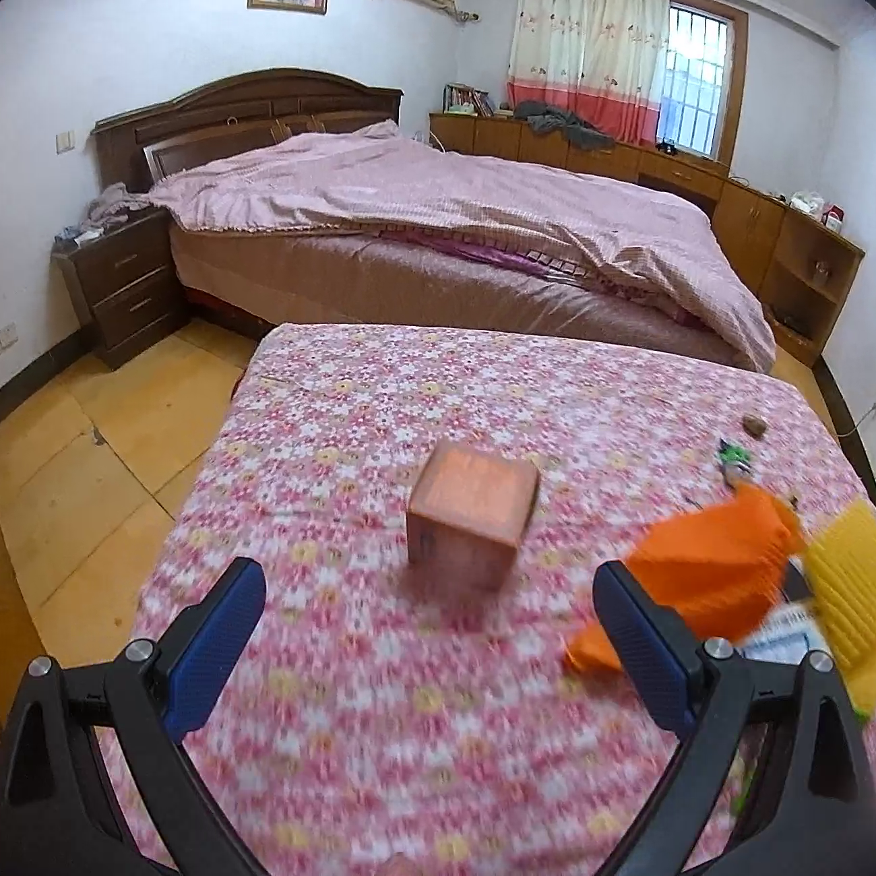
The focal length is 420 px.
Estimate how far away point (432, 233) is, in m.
0.813
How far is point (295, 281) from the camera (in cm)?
99.3
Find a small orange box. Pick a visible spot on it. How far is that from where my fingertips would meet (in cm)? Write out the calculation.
Where the fingertips would meet: pixel (431, 553), depth ≈ 13.1 cm
Small orange box: pixel (472, 513), depth ≈ 16.2 cm
Ahead = object depth - fingertip depth = 16.2 - 13.1 = 3.1 cm
Right of the fingertips ≈ 1.6 cm
Down from the fingertips ≈ -0.8 cm
Total distance = sqrt(ahead^2 + right^2 + down^2) = sqrt(3.1^2 + 1.6^2 + (-0.8)^2) = 3.6 cm
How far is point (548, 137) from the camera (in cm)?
228.7
